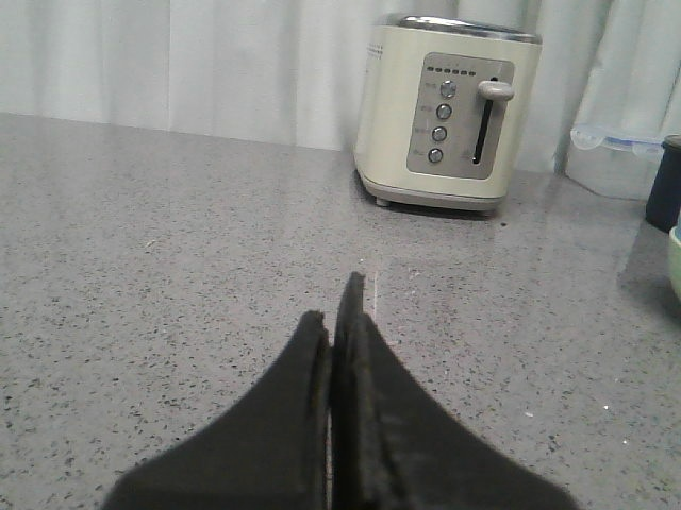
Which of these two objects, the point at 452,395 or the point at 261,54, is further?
the point at 261,54

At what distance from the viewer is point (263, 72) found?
0.713 m

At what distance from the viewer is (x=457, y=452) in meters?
0.064

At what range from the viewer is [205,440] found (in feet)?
0.207

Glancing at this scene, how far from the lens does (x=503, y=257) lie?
436 mm

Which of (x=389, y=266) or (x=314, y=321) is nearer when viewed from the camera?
(x=314, y=321)

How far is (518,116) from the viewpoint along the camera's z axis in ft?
1.595

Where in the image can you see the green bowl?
(675, 260)

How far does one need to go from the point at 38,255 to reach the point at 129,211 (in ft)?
0.326

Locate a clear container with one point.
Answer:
(612, 164)

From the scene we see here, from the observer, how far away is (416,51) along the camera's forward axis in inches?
18.12

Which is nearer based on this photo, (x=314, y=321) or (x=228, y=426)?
(x=228, y=426)

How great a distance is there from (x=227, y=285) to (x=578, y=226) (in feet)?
1.236

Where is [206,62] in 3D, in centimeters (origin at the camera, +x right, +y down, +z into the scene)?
(-17.9, -22.9, 70.5)

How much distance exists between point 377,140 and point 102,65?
1.399 feet

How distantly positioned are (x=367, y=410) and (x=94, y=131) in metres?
0.721

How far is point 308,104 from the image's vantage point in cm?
73.5

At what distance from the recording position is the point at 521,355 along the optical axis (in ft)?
0.993

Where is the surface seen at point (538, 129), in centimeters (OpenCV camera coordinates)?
(27.9, -14.8, 74.5)
